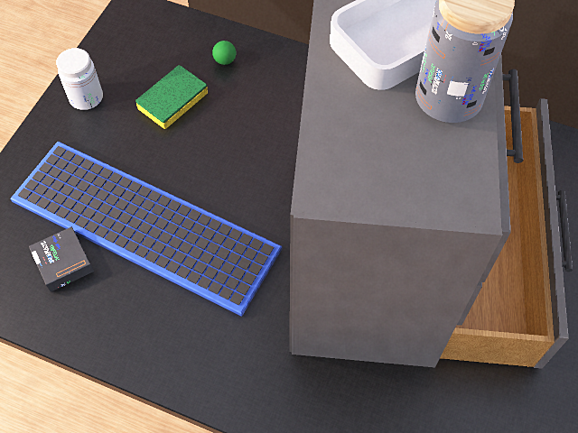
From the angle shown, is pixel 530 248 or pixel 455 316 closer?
pixel 455 316

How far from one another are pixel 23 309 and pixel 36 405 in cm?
83.1

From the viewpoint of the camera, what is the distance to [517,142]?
91.4cm

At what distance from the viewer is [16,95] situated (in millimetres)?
2392

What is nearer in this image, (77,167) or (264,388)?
(264,388)

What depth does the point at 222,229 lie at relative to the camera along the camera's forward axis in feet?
4.03

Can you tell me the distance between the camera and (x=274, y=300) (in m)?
1.19

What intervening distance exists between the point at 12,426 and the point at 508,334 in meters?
1.33

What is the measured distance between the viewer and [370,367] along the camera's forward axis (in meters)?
1.13

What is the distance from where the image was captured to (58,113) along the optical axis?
1363 mm

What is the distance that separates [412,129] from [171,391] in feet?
1.76

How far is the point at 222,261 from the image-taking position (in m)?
1.20

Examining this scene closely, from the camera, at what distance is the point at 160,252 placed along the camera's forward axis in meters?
1.21

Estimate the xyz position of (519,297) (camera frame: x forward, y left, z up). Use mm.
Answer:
(1178, -352, -123)

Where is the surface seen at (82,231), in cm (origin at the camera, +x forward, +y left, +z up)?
(122.9, 32.9, -2.4)

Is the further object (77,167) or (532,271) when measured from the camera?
(77,167)

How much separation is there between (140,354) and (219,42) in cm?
58.2
